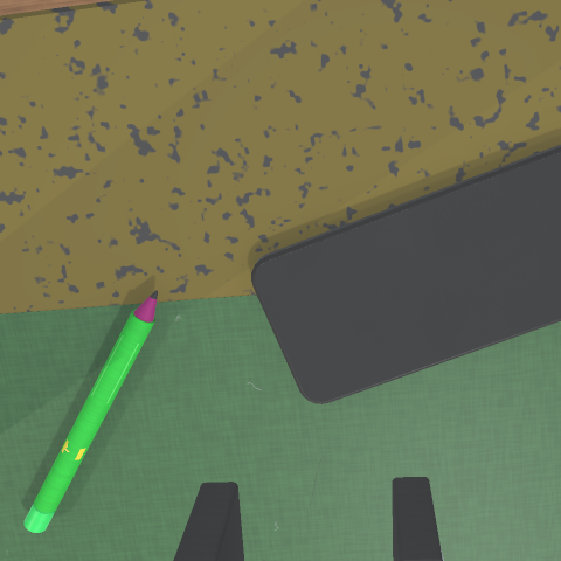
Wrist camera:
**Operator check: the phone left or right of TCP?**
right

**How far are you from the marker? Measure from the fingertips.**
22.2 cm

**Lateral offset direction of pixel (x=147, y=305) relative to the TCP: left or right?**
left

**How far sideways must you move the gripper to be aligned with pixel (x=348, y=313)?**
right 0.4 cm

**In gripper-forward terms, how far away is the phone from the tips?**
18.1 cm

